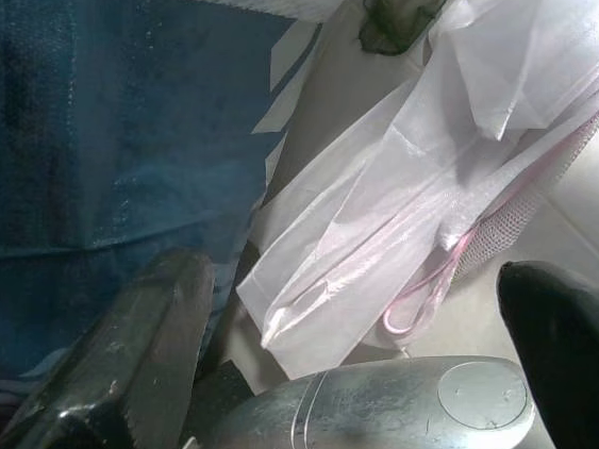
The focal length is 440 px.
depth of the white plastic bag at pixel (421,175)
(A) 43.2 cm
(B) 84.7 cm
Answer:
A
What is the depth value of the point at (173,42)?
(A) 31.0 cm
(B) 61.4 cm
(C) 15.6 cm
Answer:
A
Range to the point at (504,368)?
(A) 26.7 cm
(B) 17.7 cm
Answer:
A
